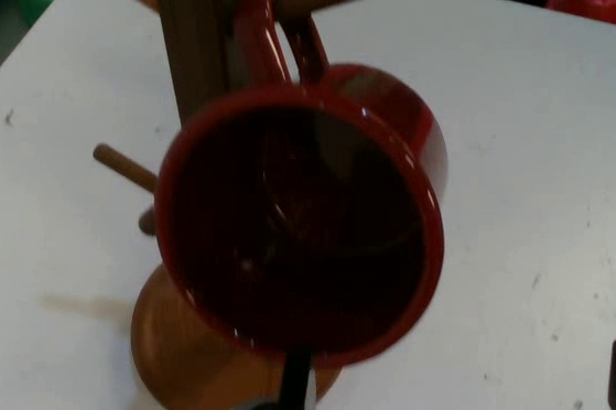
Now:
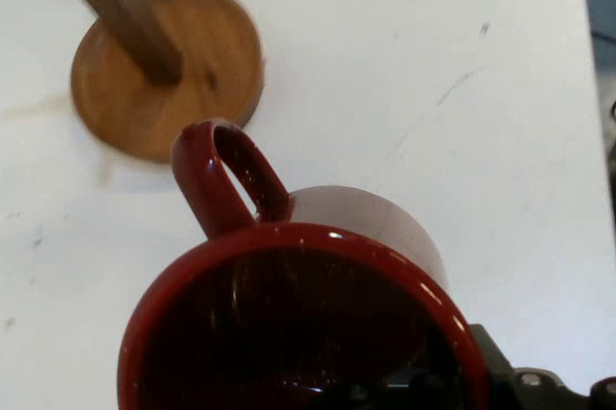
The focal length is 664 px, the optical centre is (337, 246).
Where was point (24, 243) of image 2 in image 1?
out of view
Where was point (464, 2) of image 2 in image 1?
[559, 367]
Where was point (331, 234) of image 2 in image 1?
moved
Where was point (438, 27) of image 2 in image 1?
[528, 383]
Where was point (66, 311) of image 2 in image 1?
out of view
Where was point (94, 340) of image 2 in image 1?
out of view
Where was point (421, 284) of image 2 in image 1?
moved
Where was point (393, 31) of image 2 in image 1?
[483, 369]
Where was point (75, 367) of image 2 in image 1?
out of view
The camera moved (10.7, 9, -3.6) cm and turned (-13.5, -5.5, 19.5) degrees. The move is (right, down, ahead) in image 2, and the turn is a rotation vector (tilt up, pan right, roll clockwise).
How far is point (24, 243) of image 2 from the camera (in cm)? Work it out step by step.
In image 1: out of view, so can't triangulate
Depth by eye ≈ 48.9 cm
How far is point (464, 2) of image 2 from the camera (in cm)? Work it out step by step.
In image 1: (559, 367)
Lens distortion: small
Without the rotation = (559, 367) rotated by (13.5, 5.5, -19.5) degrees = (633, 119)
Shift in x = 633 - 464 = 169 px
Pixels from centre = 633 - 337 = 296 px
Depth = (focal length × move right - pixels from centre × move ahead) / shift = (664 × 10.7 - 296 × (-3.6)) / 169 = (7104.8 - (-1065.6)) / 169 = 8170.4 / 169 = 48.3 cm
